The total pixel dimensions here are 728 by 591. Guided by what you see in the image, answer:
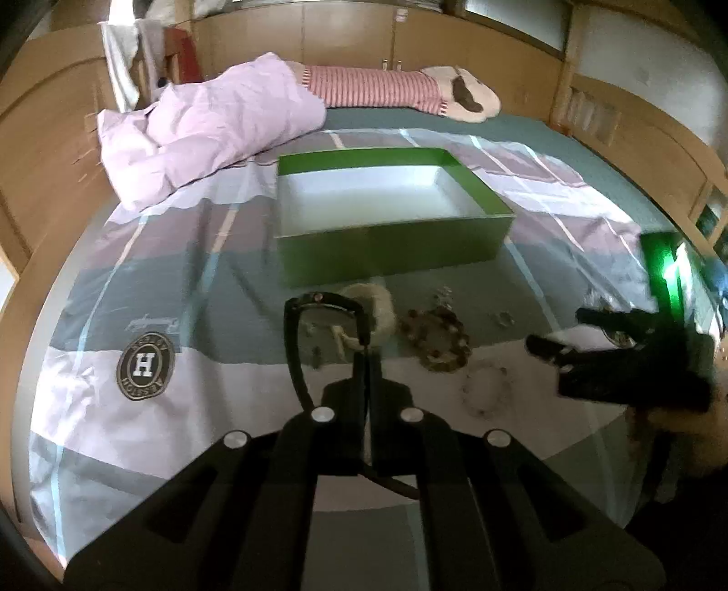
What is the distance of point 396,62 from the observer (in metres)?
0.915

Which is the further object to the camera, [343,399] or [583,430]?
[583,430]

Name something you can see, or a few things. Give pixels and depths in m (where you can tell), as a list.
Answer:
- thin black band (293, 351)
- bedspread (191, 409): 0.192 m
- striped plush toy (391, 88): 0.816 m
- pink duvet (205, 122): 0.427 m

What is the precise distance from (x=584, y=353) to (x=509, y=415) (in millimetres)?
101

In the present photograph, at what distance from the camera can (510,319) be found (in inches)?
11.10

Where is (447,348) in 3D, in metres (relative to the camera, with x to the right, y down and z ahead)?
(0.079, 0.057, 0.256)

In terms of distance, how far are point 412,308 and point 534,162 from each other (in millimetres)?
674

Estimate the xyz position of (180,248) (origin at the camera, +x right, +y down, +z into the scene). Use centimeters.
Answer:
(-25.5, -5.6, 32.7)

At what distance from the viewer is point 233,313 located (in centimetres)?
26.8

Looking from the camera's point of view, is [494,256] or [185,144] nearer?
[494,256]

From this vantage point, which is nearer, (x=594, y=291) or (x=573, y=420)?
(x=573, y=420)

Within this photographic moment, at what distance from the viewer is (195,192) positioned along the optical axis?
42.4cm

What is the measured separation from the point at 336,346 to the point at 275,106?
0.556 metres

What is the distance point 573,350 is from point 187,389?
317 millimetres

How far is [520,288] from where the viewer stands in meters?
0.314

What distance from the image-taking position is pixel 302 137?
1.976 ft

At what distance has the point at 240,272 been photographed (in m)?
0.306

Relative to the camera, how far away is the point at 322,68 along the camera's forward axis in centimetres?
77.5
